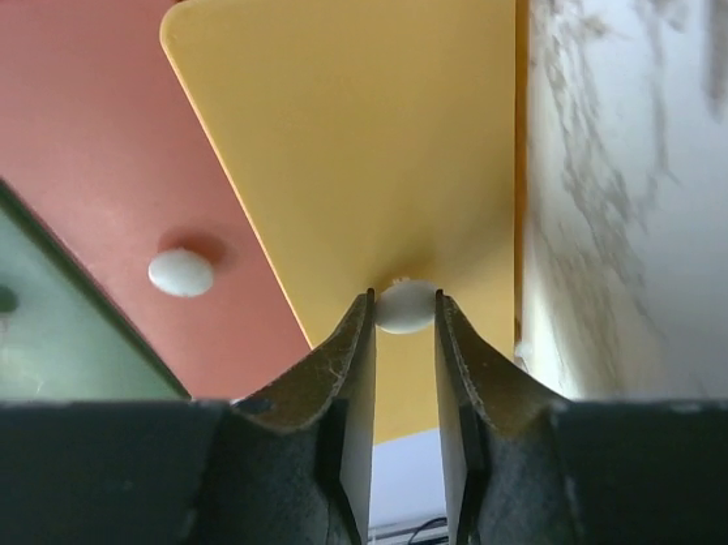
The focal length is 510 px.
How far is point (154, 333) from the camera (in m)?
0.199
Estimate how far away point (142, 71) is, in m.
0.131
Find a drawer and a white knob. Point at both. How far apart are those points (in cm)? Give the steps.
Drawer: pixel (108, 157), depth ~ 14.6 cm
White knob: pixel (180, 271), depth ~ 17.1 cm
Difference in the image plane ~ 3.6 cm
Depth difference = 17.1 - 14.6 = 2.5 cm
Total distance = sqrt(difference in the image plane**2 + depth difference**2) = sqrt(3.6**2 + 2.5**2) = 4.4 cm
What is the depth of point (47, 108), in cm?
13.3
